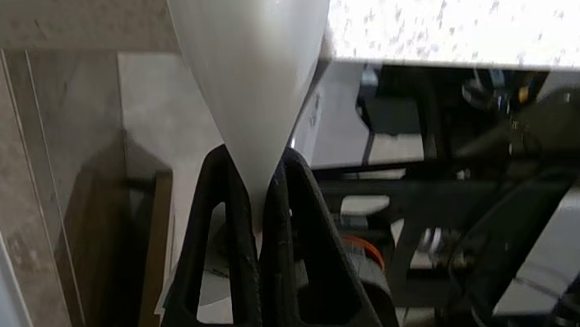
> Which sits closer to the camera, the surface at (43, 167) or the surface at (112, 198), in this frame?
The surface at (43, 167) is closest.
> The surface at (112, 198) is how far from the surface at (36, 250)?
Close to 332 mm.
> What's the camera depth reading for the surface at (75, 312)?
Looks like 654 mm.
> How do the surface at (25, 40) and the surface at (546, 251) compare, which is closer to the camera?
That's the surface at (25, 40).
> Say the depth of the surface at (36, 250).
The surface at (36, 250) sits about 541 mm away.
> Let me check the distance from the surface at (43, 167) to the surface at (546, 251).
~453 mm
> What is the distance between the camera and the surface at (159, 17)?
Maybe 207 mm.
